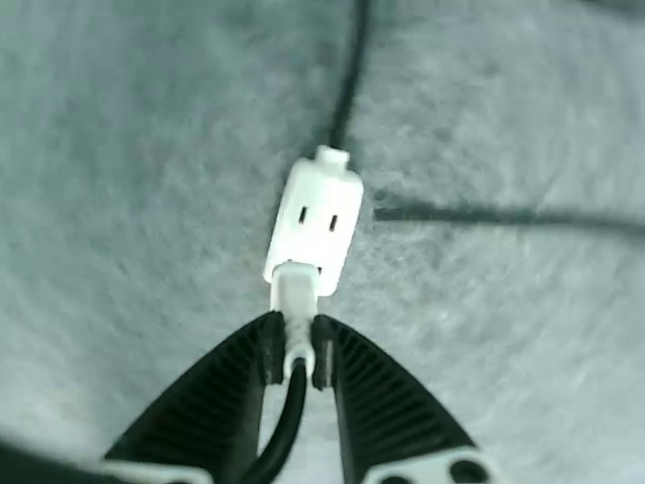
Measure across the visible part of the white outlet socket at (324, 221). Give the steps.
Physical span: about 3.0 cm
Edges: (279, 209), (354, 229)
Span in the image = sqrt((354 - 279)^2 + (229 - 209)^2) = 78 px
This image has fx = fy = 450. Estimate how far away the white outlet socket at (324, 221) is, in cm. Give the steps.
Distance = focal length * physical span / span in the image = 450 * 3.0 / 78 = 17.3 cm
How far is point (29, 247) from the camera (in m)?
0.186
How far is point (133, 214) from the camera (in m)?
0.184
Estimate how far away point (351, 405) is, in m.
0.095
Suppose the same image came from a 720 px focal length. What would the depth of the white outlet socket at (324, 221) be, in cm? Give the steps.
Distance = focal length * physical span / span in the image = 720 * 3.0 / 78 = 27.7 cm
